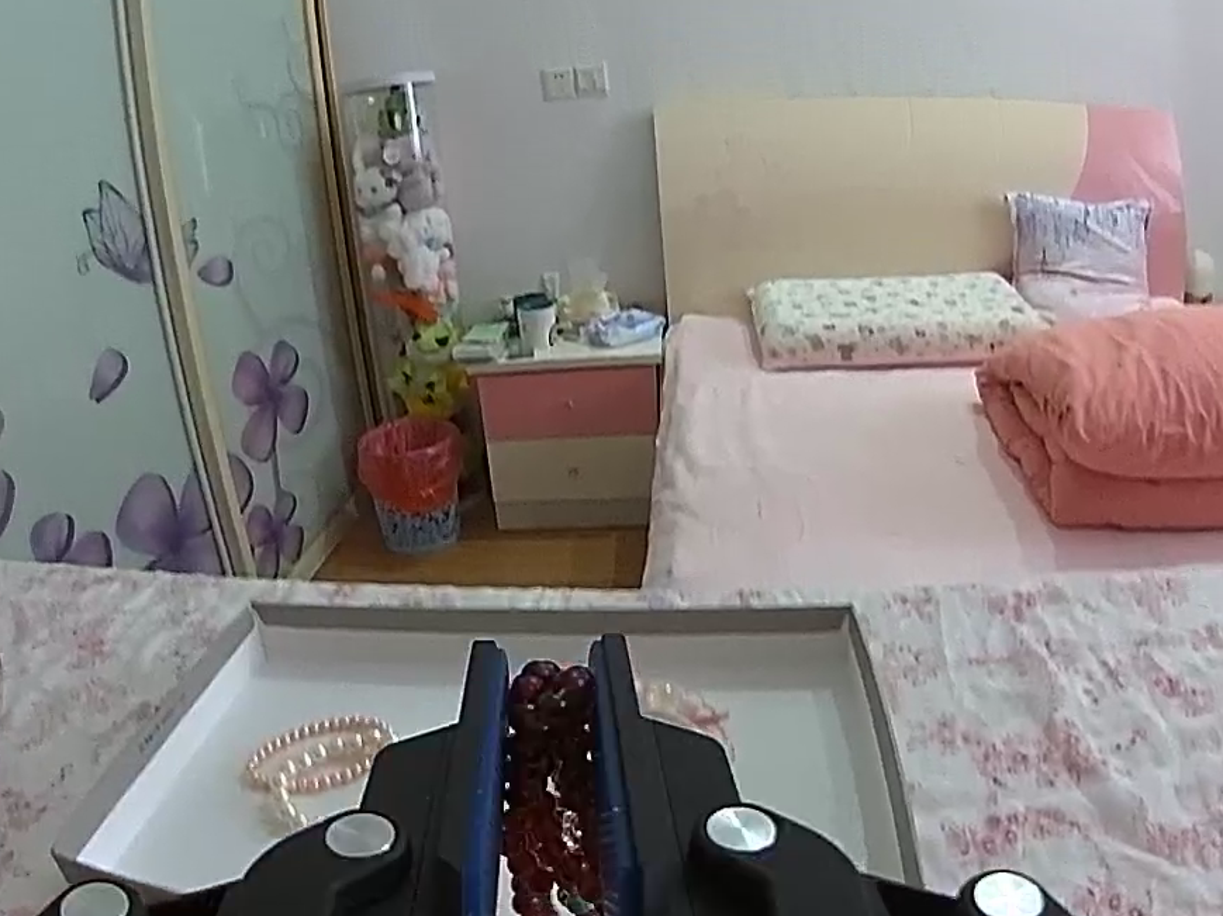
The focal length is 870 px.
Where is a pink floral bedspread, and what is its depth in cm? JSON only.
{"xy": [1195, 767], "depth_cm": 28.8}
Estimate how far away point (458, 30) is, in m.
2.146
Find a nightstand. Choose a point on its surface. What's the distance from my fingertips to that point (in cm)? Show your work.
Where the fingertips would meet: pixel (555, 686), depth: about 12.9 cm
Nightstand: pixel (569, 418), depth: about 210.3 cm
Ahead = object depth - fingertip depth = 210.3 - 12.9 = 197.4 cm
Right of the fingertips: about 5.0 cm
Down from the fingertips: about -10.4 cm
Distance = sqrt(ahead^2 + right^2 + down^2) = sqrt(197.4^2 + 5.0^2 + (-10.4)^2) = 197.7 cm
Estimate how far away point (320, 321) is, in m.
2.224
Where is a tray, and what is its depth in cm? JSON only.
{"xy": [170, 819], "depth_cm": 34.4}
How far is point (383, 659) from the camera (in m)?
0.449
